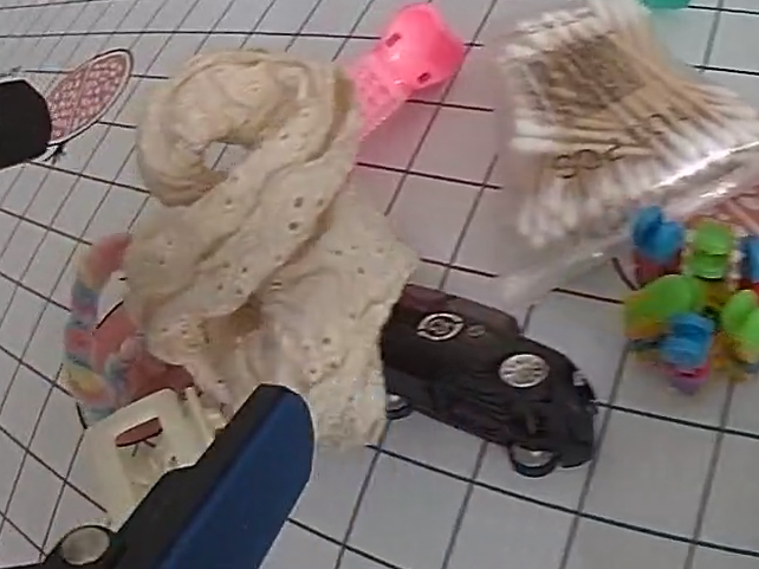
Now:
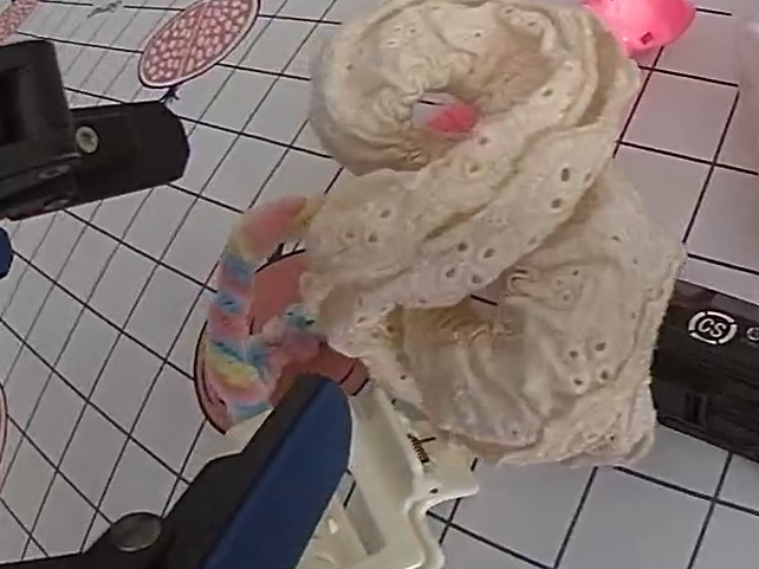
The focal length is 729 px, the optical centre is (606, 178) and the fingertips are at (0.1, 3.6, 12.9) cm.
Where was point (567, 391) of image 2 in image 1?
[305, 380]
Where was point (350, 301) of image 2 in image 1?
[153, 314]
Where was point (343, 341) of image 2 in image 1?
[161, 349]
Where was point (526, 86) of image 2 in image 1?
[279, 131]
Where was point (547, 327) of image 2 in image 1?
[287, 327]
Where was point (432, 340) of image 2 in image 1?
[228, 345]
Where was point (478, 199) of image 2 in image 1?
[231, 226]
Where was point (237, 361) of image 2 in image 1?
[87, 371]
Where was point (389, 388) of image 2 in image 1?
[204, 390]
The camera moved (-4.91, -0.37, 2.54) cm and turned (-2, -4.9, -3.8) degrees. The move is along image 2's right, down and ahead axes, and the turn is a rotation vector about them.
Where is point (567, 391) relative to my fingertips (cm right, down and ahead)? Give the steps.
In image 1: (305, 380)
Lens distortion: too large to triangulate
Estimated depth ≈ 12.8 cm
Right of the camera ≈ -0.7 cm
Down from the camera ≈ 3.9 cm
From the fingertips = (right, down, depth) - fingertips = (-0.7, 3.9, 12.8) - (0.1, 3.6, 12.9) = (-0.8, 0.3, -0.1) cm
Between the fingers? yes
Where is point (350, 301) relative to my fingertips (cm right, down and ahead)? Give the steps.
In image 1: (153, 314)
Lens distortion: too large to triangulate
Estimated depth ≈ 13.8 cm
Right of the camera ≈ -5.1 cm
Down from the camera ≈ 2.5 cm
From the fingertips = (right, down, depth) - fingertips = (-5.1, 2.5, 13.8) - (0.1, 3.6, 12.9) = (-5.2, -1.1, 0.9) cm
Between the fingers? no
